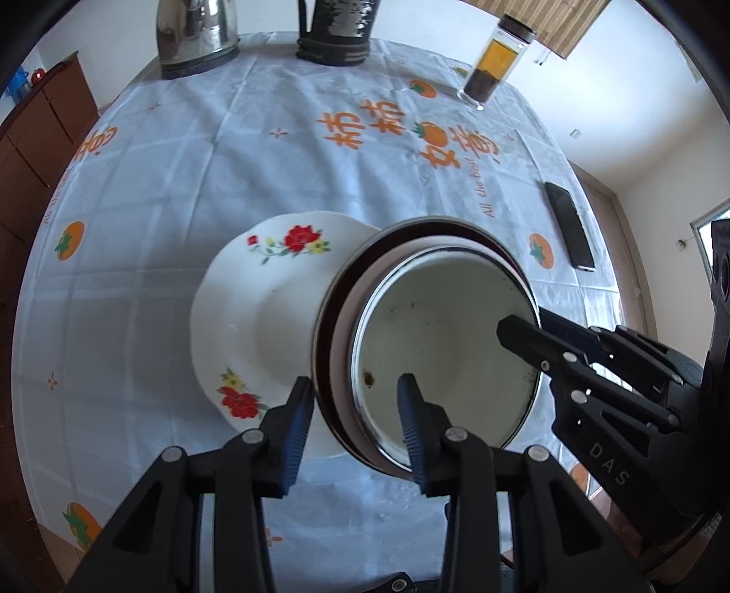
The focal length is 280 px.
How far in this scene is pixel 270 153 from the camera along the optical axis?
0.873ft

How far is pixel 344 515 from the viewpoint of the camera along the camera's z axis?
0.625 ft

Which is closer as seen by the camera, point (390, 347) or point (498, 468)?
point (498, 468)

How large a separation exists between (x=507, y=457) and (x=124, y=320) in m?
0.290

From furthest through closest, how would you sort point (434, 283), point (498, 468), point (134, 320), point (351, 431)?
point (134, 320)
point (434, 283)
point (351, 431)
point (498, 468)

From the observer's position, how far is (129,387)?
0.587ft

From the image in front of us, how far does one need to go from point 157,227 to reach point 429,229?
10.23 inches

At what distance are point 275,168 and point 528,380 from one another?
0.296 meters

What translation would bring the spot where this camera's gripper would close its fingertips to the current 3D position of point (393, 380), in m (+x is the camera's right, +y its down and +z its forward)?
(0.020, 0.003, 0.019)

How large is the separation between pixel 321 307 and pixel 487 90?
0.540m

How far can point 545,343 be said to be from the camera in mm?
113

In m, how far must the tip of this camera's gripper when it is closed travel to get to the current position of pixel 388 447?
0.036

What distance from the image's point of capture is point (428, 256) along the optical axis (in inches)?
4.59

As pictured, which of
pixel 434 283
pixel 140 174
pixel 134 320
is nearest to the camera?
pixel 434 283

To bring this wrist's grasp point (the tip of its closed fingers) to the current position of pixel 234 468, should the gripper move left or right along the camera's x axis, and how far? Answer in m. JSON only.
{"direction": "left", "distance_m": 0.032}

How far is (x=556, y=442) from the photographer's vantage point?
25.0cm

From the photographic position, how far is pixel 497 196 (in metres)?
0.322

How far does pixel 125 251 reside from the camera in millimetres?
206

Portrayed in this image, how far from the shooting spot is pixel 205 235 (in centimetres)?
22.9

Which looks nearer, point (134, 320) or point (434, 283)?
point (434, 283)

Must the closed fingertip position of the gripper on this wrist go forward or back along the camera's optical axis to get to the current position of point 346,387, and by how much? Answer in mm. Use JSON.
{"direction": "back", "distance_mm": 29}

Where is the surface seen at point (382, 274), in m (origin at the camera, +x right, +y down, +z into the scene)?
(0.010, -0.015, 0.109)

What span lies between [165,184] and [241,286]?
0.588 feet

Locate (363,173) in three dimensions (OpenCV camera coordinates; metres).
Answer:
(0.007, -0.152, 0.281)

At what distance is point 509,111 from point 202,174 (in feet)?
2.033

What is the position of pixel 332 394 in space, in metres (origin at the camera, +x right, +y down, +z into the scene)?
(-0.009, 0.031, 0.102)
